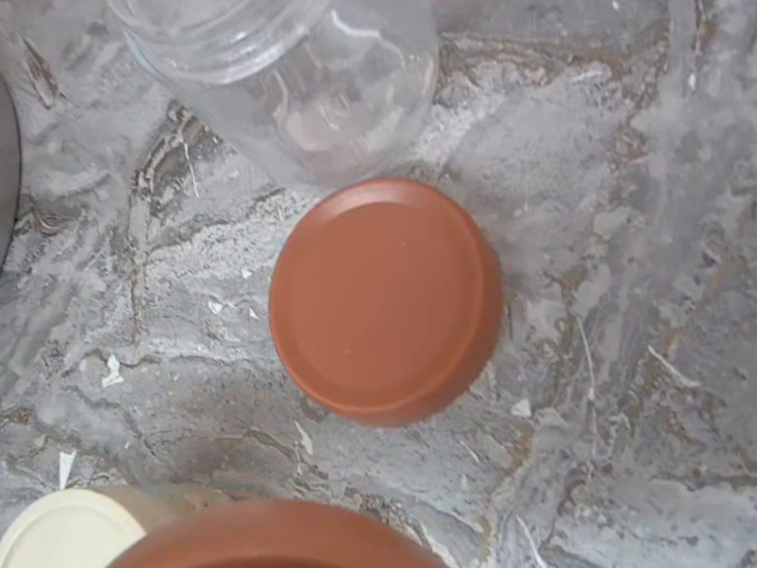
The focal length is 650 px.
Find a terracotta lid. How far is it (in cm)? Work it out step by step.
Location: (388, 272)
Opposite edges: (301, 387), (470, 218)
Span in pixels = √((470 − 301)² + (387 − 218)²) = 239 px
Physical span ≈ 8.1 cm
Depth = focal length × physical span / span in pixels = 650 × 8.1 / 239 = 22.0 cm
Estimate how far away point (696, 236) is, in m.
0.204
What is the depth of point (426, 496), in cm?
23.2
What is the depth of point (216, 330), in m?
0.283
